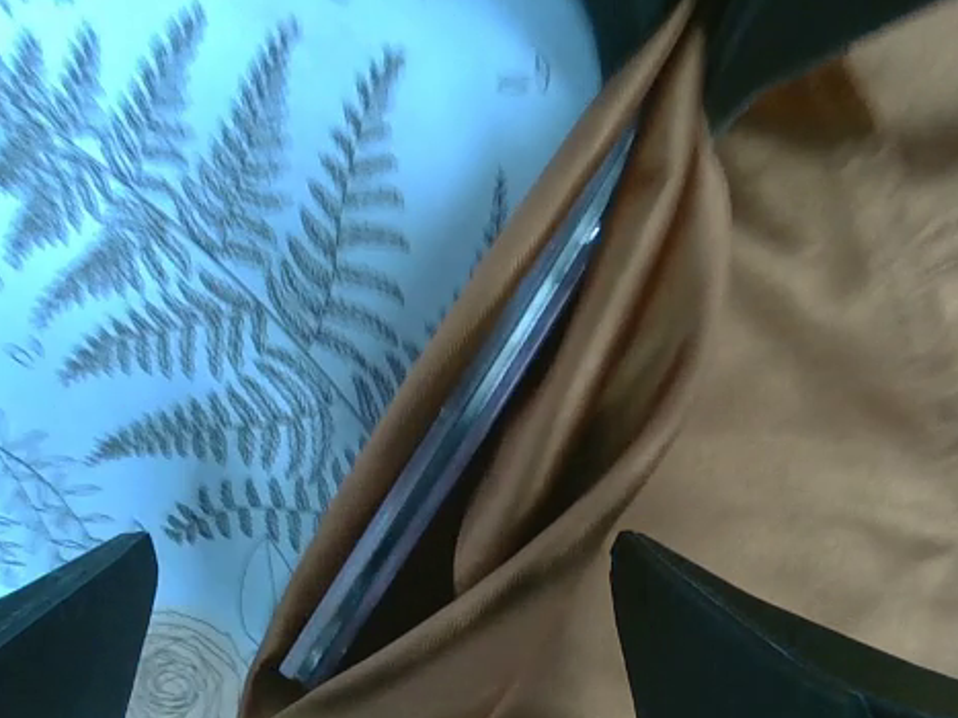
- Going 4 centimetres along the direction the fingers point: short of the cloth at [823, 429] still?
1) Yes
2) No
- 2
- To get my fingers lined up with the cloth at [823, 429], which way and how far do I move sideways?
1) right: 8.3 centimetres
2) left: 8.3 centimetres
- 1
